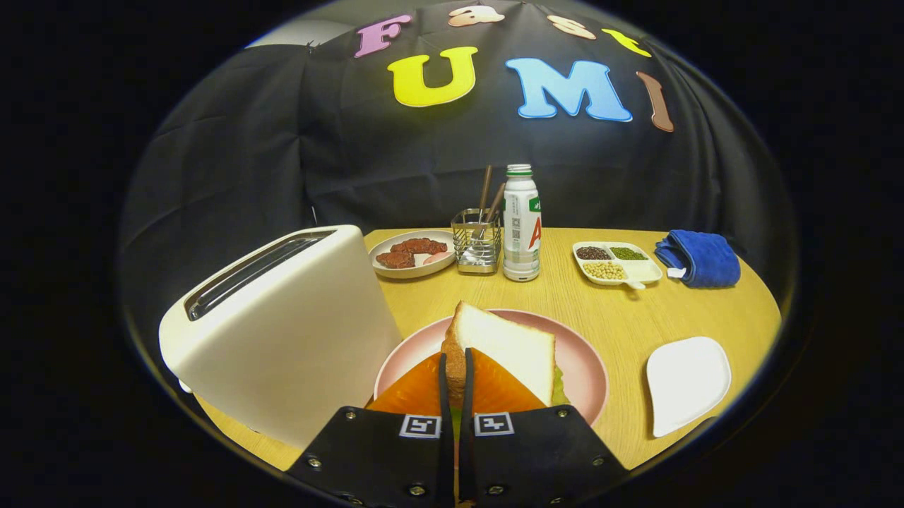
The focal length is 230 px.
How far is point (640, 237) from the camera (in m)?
0.476
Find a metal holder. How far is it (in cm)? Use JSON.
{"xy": [478, 242], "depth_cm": 41.1}
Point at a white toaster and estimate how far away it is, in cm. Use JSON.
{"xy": [282, 324], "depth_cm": 11.3}
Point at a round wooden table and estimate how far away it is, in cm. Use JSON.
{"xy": [621, 311], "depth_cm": 26.8}
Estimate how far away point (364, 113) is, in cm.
60.5
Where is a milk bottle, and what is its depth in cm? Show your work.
Location: (522, 224)
Opposite edges: (503, 222), (541, 222)
Size in pixels = 541 - 503 = 38 px
True size: about 5.8 cm
Distance from the camera = focal length * true size / size in pixels = 230 * 5.8 / 38 = 35.1 cm
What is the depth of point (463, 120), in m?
0.574
